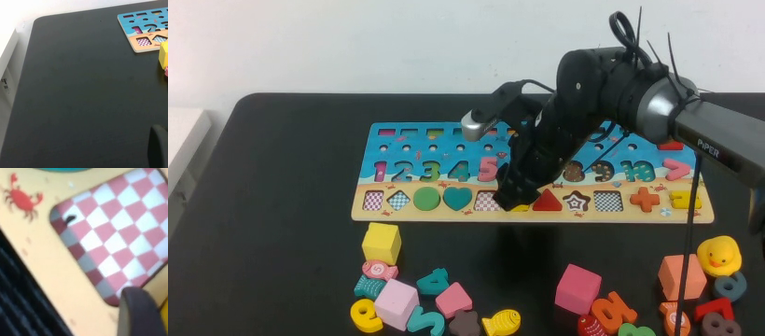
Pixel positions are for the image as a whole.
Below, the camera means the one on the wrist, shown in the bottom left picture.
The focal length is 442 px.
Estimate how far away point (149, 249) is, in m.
0.131
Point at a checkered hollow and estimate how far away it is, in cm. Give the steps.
Pixel: (123, 231)
Endpoints: (98, 186), (157, 271)
Apparent span = sqrt((157 - 98)**2 + (271 - 186)**2) = 103 px
True span ~ 3.0 cm
Distance from the camera = focal length * true span / apparent span = 442 * 3.0 / 103 = 12.9 cm
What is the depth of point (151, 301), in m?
0.103
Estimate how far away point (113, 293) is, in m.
0.131
